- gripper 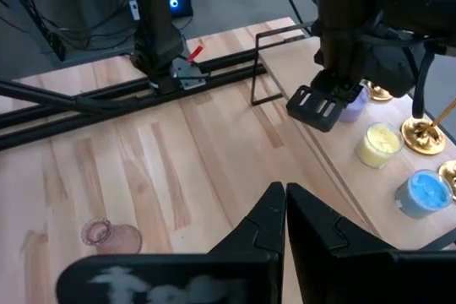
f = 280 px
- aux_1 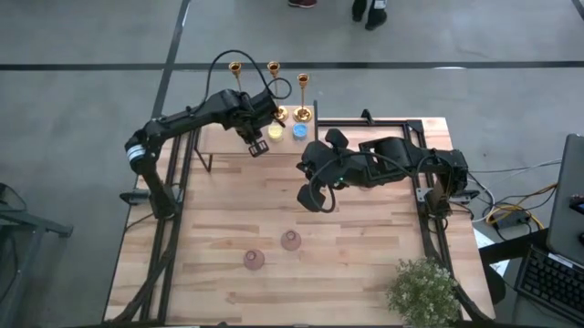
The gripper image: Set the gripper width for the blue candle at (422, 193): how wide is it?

Around 2.5 inches

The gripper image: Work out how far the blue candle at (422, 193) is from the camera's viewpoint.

Around 13.1 inches

